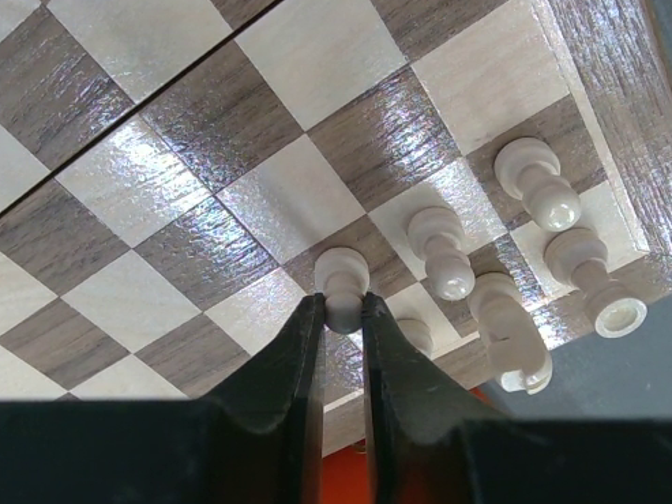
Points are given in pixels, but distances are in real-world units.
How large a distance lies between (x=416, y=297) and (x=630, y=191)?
0.227ft

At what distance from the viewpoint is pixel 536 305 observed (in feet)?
0.57

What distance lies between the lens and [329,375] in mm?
184

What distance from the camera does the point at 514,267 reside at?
16.4 cm

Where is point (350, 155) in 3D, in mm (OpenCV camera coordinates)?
(4, -25, 140)

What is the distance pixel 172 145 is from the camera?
5.36 inches

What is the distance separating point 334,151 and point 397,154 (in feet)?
0.06

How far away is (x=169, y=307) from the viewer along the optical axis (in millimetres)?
166

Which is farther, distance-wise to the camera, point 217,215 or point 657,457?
point 217,215

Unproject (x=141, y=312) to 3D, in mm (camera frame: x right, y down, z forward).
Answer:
(-61, 19, 167)

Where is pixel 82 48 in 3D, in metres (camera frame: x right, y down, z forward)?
(-0.059, -0.047, 0.122)

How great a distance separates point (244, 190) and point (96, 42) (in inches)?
1.95

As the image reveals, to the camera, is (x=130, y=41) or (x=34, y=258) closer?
(x=130, y=41)

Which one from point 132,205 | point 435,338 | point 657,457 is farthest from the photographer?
point 435,338

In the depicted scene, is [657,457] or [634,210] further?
[634,210]

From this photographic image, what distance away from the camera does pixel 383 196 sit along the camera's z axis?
147 millimetres

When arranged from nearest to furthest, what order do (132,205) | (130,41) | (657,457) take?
(657,457), (130,41), (132,205)

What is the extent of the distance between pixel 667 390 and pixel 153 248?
0.746 feet

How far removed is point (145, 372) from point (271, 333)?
1.85 inches

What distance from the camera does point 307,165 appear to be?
141 millimetres

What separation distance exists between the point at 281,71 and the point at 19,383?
5.54 inches

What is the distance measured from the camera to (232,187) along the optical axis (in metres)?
0.14

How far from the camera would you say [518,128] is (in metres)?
0.14
